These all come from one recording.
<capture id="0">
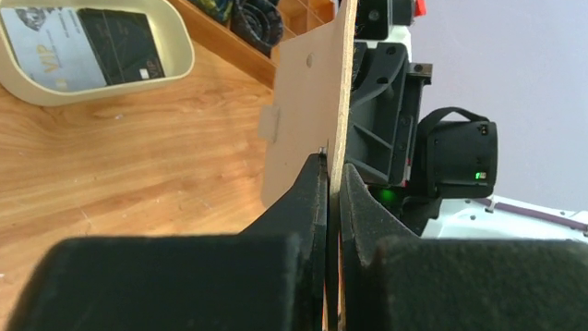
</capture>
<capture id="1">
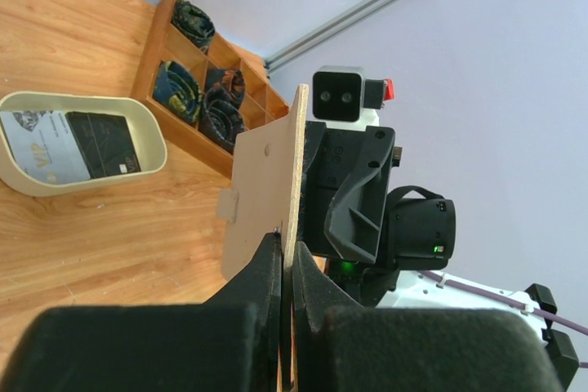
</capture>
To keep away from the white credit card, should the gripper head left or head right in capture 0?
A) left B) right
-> B
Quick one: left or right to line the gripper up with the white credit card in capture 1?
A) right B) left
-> B
